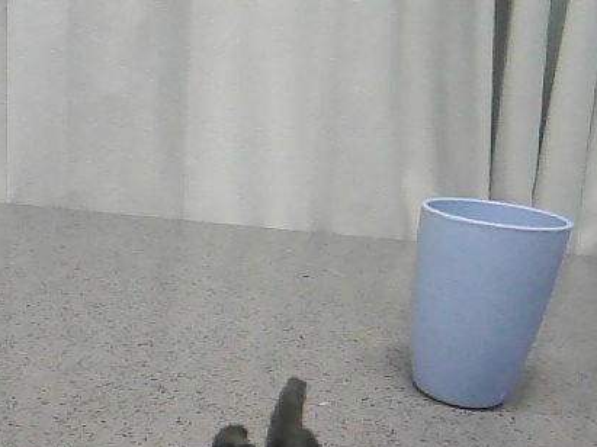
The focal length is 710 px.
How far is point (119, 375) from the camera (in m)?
0.394
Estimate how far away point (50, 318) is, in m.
0.466
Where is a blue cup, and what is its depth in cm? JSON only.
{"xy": [490, 254], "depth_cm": 35.3}
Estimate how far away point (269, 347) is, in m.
0.455
